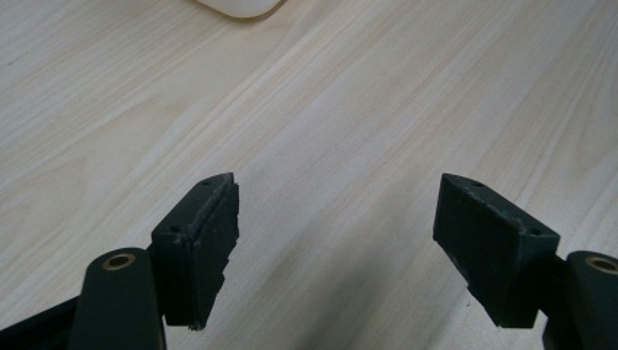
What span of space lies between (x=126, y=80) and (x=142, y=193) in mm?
72

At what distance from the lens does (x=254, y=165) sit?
5.84 inches

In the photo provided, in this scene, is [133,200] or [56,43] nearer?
[133,200]

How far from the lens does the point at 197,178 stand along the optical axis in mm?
147

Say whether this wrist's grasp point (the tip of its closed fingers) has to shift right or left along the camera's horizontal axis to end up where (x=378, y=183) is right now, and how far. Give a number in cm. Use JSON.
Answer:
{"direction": "right", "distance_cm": 2.1}

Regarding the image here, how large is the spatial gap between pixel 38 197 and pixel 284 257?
0.393 feet

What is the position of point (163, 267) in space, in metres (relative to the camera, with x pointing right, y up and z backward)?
(-0.031, -0.020, -0.069)

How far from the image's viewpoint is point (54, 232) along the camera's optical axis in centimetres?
13.8

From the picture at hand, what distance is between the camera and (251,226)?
0.136 meters

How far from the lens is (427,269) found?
0.411ft

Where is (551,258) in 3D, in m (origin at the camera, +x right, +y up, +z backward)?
(0.052, -0.018, -0.067)

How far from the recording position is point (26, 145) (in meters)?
0.159

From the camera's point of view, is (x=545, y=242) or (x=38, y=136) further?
(x=38, y=136)

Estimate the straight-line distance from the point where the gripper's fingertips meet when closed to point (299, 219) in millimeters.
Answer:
30

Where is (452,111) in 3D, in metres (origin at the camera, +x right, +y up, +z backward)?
(0.073, 0.031, -0.157)

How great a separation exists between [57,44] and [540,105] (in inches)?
10.79

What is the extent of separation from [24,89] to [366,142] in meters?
0.191

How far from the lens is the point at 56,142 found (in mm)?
159

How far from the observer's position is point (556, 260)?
67 millimetres

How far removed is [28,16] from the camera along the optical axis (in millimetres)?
202

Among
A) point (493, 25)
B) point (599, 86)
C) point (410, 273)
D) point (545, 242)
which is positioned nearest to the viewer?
point (545, 242)

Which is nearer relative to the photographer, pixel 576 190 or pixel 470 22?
pixel 576 190

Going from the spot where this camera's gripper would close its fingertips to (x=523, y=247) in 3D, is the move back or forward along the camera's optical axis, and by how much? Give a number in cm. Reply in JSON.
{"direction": "back", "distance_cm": 4.6}

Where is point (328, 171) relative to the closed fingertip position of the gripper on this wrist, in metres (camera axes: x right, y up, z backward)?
(-0.001, 0.008, -0.033)

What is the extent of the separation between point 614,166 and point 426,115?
3.32 inches

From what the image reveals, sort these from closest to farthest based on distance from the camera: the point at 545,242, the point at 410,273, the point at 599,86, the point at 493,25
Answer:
the point at 545,242 → the point at 410,273 → the point at 599,86 → the point at 493,25

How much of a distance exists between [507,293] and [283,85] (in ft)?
0.448
